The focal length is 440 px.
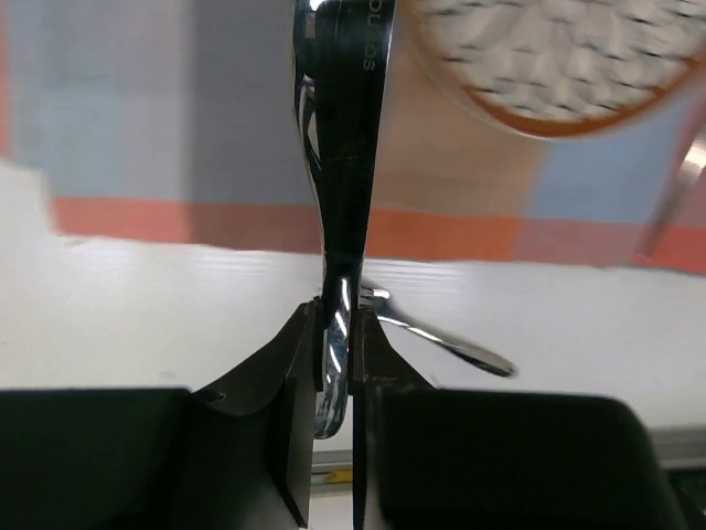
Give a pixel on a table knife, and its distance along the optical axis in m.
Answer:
(343, 133), 0.110 m

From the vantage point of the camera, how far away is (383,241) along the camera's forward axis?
0.876ft

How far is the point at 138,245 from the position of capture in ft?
0.824

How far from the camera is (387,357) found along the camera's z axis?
0.320 ft

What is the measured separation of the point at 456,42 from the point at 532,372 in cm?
26.3

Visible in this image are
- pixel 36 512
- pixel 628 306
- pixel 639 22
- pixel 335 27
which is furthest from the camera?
pixel 628 306

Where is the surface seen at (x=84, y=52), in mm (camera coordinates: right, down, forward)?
(-125, -101, 200)

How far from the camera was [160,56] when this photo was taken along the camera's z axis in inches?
8.09

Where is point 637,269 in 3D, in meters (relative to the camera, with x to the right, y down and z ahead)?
(0.217, 0.001, 0.329)

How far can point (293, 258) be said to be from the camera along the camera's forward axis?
0.897 ft

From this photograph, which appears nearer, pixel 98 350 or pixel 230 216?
pixel 230 216

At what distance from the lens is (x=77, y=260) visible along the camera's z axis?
0.248 meters

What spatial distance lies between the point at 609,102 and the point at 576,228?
0.081m

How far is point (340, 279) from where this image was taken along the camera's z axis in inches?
5.33

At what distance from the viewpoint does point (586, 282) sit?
1.068ft

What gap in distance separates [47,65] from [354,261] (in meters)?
0.183

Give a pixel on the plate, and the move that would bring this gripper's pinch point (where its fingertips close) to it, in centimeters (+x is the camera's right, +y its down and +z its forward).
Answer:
(551, 66), offset (11.4, -12.7, 8.5)

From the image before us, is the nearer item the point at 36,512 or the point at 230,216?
the point at 36,512

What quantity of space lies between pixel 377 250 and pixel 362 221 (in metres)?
0.147
